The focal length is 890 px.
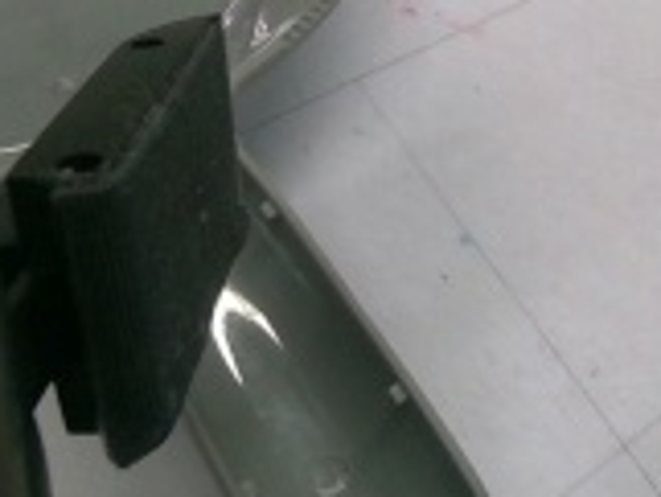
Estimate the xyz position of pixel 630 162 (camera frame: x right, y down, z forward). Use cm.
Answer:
(6.6, -1.9, 18.7)

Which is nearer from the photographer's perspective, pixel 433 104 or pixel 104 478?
pixel 104 478

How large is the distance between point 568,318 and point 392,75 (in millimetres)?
64

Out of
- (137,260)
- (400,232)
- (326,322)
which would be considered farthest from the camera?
(400,232)

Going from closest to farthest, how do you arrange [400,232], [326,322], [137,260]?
[137,260] < [326,322] < [400,232]

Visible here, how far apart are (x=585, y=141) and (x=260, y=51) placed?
72 mm

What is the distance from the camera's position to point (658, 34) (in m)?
0.203

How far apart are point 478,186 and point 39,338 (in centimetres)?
11.5

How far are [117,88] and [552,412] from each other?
0.105 meters

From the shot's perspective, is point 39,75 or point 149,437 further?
point 39,75

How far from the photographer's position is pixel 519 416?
16.4cm

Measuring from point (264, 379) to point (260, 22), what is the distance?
0.083 metres

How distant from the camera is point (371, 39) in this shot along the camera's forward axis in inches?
7.61

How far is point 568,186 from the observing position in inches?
7.23

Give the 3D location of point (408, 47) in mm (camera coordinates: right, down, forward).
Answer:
(18, -44, 194)

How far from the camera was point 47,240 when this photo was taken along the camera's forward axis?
0.269 feet

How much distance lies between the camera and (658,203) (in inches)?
7.25

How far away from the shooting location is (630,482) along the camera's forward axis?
0.527 ft

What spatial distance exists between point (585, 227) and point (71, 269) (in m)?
0.124

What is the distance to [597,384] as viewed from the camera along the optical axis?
167mm

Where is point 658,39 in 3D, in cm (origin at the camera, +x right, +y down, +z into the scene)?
(7.9, -5.0, 20.3)

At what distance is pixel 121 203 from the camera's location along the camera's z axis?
0.080 meters

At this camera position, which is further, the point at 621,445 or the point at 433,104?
the point at 433,104
